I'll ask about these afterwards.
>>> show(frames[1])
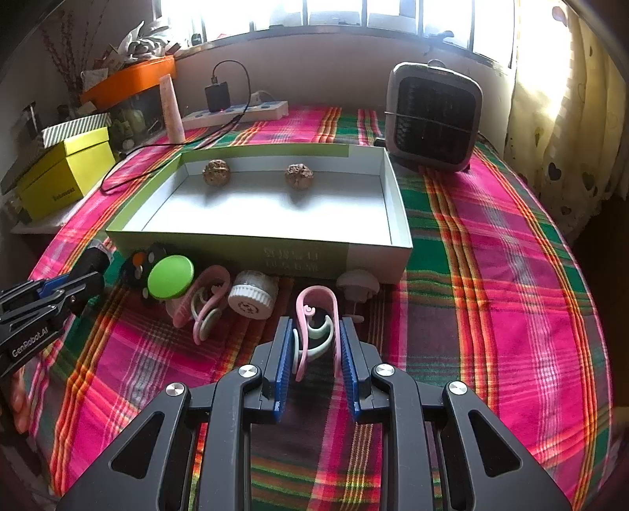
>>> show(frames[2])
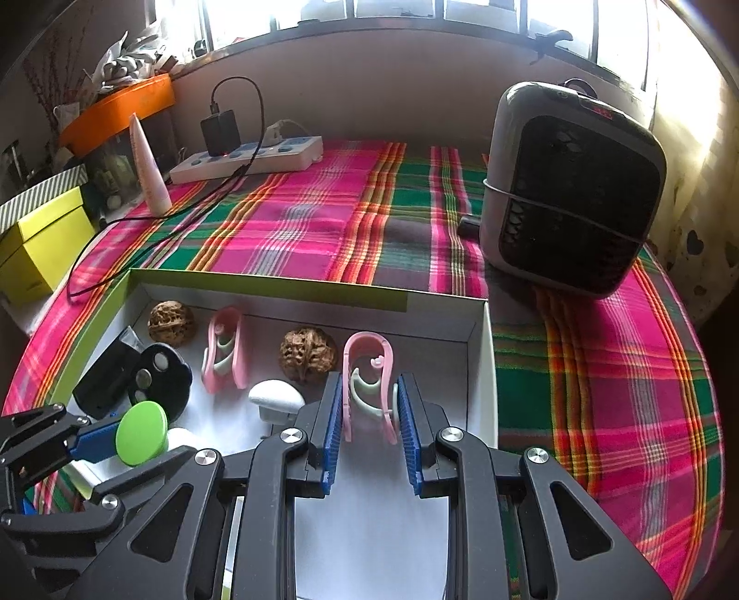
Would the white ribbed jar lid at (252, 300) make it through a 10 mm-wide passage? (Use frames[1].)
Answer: No
